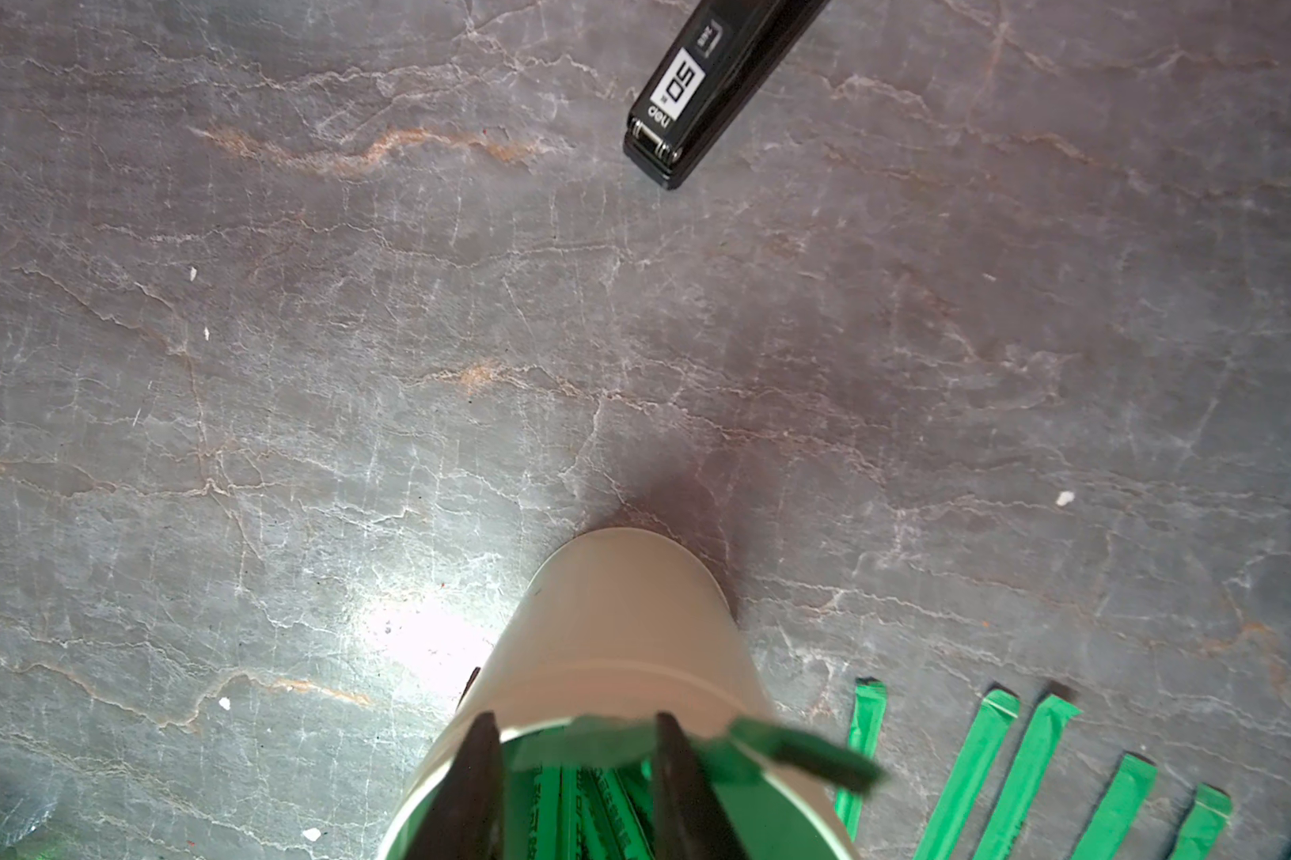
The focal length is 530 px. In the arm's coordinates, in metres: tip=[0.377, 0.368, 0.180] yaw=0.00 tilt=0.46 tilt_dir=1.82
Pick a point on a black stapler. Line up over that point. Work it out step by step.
Black stapler: pixel (718, 70)
Where the gripper would land: (589, 723)
Offset right in the image: about 0.037 m
Offset up in the image: about 0.184 m
Image right, in the arm's axes = (cos(yaw), sin(yaw)) = (cos(0.00), sin(0.00)) = (1.000, 0.000)
Image up, in the arm's axes = (-sin(yaw), cos(yaw)) = (0.000, 1.000)
Move = offset right * image right + offset up * image up = 0.037 * (1.000, 0.000) + 0.184 * (0.000, 1.000) = (0.037, 0.184) m
Goal = tip + move = (0.377, 0.368) + (0.037, 0.184) = (0.414, 0.552) m
Distance to move = sqrt(0.037^2 + 0.184^2) = 0.188 m
Lined up before moving (within 0.02 m)? 0.188 >= 0.02, so no
